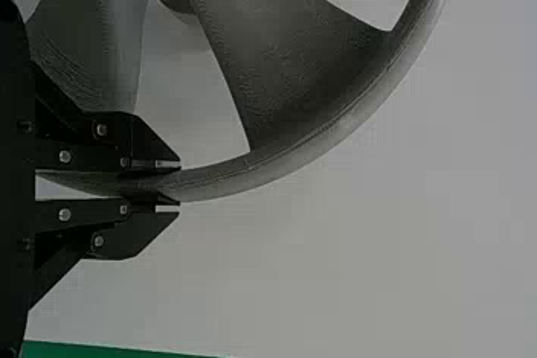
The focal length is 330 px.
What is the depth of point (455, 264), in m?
0.28
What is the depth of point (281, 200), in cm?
27.9
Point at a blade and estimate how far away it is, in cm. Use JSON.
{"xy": [295, 49], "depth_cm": 15.5}
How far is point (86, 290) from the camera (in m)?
0.29
